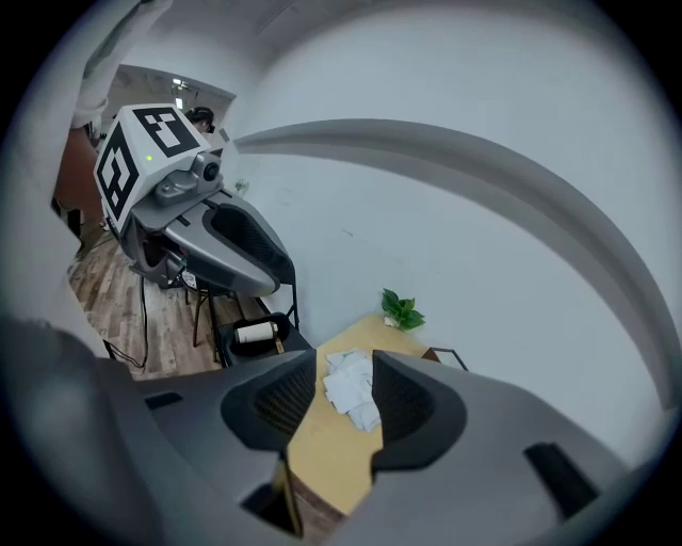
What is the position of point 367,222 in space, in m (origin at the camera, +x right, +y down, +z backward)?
(0.112, -0.244, -0.751)

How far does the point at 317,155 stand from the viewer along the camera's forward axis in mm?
909

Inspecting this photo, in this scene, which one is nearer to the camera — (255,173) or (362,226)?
(362,226)

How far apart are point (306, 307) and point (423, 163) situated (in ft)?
3.408

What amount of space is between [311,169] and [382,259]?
76.6 centimetres

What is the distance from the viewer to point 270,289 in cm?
13.1

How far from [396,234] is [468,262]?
0.310 metres

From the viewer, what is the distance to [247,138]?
1354 mm

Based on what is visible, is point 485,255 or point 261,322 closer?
point 485,255

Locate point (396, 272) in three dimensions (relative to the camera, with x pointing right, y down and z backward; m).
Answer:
(0.232, -0.002, -0.685)

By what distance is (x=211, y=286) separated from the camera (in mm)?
559

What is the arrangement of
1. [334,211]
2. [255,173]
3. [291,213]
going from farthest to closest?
[255,173] > [291,213] > [334,211]

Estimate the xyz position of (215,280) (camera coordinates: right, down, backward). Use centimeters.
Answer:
(-10.4, 0.7, -11.0)

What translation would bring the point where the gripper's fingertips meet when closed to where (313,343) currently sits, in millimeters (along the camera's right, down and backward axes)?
(-199, 434, -937)

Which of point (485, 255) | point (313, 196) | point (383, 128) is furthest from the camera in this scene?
point (313, 196)

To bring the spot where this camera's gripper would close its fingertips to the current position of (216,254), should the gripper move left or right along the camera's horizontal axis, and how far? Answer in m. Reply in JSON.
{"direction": "left", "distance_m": 0.090}

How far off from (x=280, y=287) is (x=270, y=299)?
23.4 centimetres

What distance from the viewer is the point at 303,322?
1089mm

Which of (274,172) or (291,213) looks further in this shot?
(274,172)

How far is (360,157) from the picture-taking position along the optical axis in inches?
28.80

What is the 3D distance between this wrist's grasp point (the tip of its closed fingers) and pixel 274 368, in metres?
0.045

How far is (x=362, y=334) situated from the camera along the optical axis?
1.858ft

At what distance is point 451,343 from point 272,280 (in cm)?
71.6

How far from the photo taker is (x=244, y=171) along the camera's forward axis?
1642 mm

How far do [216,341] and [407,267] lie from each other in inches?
35.30

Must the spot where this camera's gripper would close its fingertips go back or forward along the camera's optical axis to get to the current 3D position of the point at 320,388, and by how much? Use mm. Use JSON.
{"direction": "forward", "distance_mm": 219}

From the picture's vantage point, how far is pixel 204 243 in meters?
0.099
